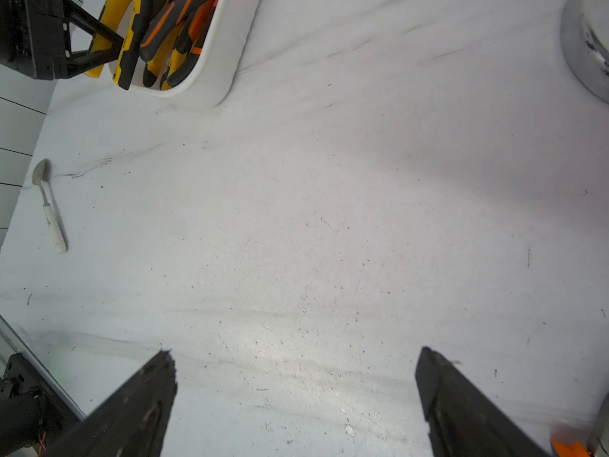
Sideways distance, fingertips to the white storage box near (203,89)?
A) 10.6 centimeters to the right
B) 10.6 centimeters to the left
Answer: B
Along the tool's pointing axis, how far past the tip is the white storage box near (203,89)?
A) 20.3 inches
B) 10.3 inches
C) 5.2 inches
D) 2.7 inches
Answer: B
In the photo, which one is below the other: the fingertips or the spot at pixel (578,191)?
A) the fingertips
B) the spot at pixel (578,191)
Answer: A
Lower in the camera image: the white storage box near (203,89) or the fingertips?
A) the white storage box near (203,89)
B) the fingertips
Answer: B
